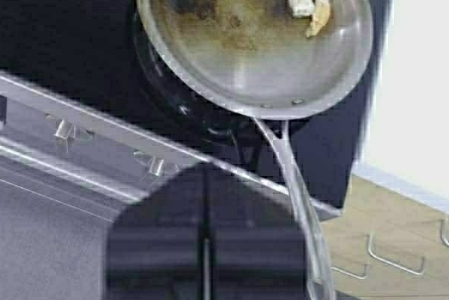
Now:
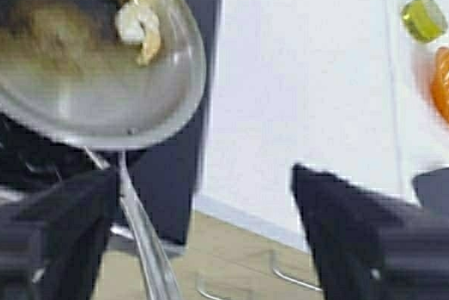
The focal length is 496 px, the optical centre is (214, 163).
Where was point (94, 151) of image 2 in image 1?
[262, 120]
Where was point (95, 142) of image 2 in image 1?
[263, 112]
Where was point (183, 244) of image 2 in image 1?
[340, 208]
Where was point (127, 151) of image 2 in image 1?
[290, 120]
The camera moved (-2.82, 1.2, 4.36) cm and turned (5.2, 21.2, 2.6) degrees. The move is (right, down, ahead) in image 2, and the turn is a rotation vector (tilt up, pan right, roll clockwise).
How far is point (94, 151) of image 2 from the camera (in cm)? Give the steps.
Same point in image 1: (262, 120)
Lens distortion: small
Corrected for the turn = (262, 120) rotated by (-5.2, -21.2, -2.6) degrees = (74, 167)
Disparity in x = 74 − 94 = -20 px
Pixels from centre = 74 − 214 = -140 px
Depth = (focal length × move right − pixels from centre × move ahead) ÷ disparity = (496 × (-2.82) − (-140) × 4.36) ÷ (-20) = (-1398.72 − (-610.4)) ÷ (-20) = -788.32 ÷ (-20) = 39.4 cm
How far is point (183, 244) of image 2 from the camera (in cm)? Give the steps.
Same point in image 1: (340, 208)
Lens distortion: small
Corrected for the turn = (340, 208) rotated by (-5.2, -21.2, -2.6) degrees = (157, 251)
Disparity in x = 157 − 183 = -26 px
Pixels from centre = 157 − 214 = -57 px
Depth = (focal length × move right − pixels from centre × move ahead) ÷ disparity = (496 × (-2.82) − (-57) × 4.36) ÷ (-26) = (-1398.72 − (-248.52)) ÷ (-26) = -1150.2 ÷ (-26) = 44.2 cm
